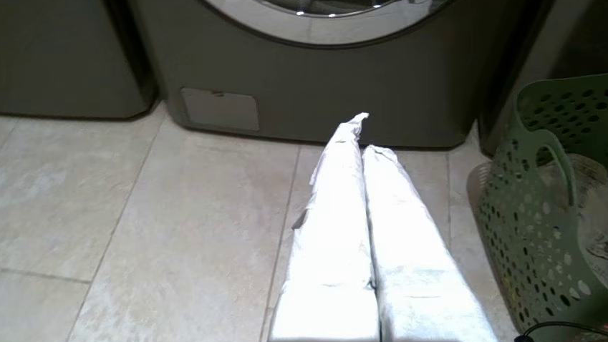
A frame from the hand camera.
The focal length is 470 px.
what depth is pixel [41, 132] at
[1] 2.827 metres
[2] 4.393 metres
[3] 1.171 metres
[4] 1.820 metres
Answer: [3]
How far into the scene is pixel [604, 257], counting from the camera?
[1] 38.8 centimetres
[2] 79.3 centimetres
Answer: [2]
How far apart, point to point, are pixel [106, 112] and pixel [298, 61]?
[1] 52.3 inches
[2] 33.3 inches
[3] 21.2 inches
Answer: [3]
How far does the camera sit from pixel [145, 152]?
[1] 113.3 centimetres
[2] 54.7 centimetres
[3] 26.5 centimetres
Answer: [1]
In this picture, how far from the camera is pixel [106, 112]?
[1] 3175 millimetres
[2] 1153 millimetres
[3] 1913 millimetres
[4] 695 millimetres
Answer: [2]
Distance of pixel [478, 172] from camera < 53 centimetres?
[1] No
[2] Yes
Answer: [1]
